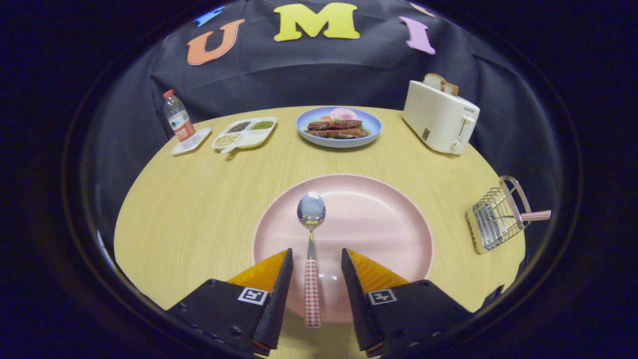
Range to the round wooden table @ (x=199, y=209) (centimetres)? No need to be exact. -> 20 cm
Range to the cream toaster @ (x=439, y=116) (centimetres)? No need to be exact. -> 25 cm
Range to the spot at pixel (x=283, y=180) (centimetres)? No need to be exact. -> 25 cm
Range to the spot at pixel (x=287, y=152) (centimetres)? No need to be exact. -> 31 cm
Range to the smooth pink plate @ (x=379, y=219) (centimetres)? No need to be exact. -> 19 cm
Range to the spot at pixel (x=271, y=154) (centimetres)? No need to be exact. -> 30 cm
